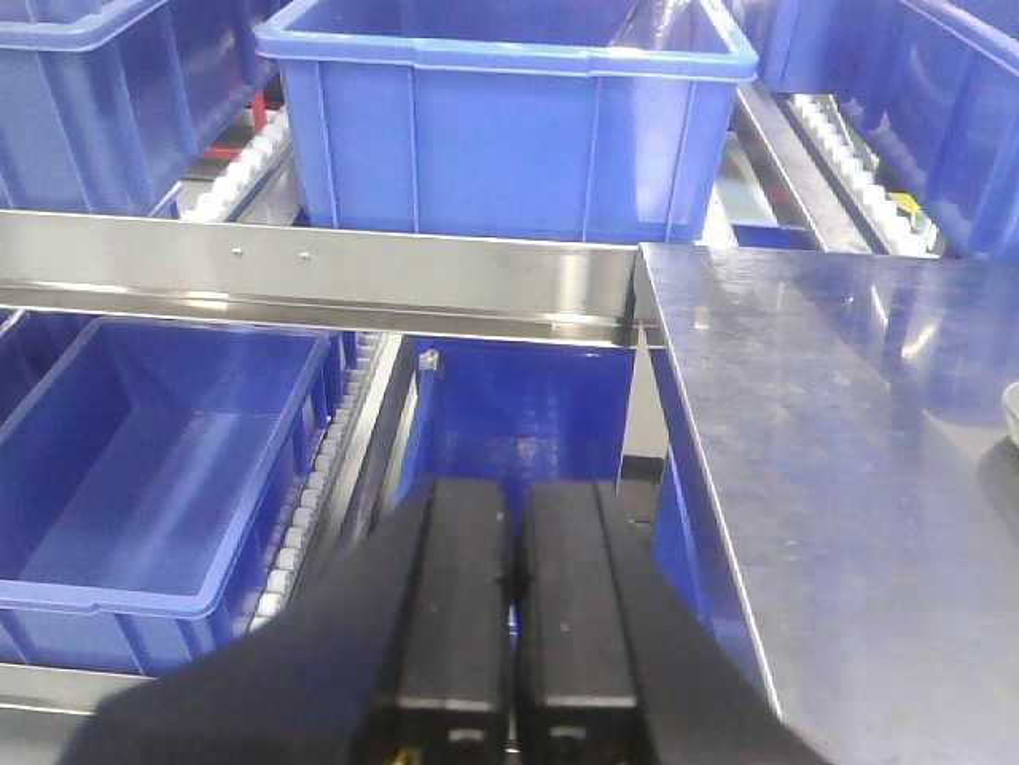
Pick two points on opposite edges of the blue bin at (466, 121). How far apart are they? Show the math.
Actual size ≈ 31.2 cm
Edges: (292, 121), (728, 121)
Apparent size = 728 - 292 = 436 px
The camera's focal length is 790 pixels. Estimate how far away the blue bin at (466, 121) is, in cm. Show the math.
Depth = focal length · actual size / apparent size = 790 · 31.2 / 436 = 56.5 cm
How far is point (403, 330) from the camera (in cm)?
67.0
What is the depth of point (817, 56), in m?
0.912
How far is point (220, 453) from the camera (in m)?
1.142
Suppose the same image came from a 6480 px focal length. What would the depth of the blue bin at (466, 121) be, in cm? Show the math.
Depth = focal length · actual size / apparent size = 6480 · 31.2 / 436 = 463.7 cm
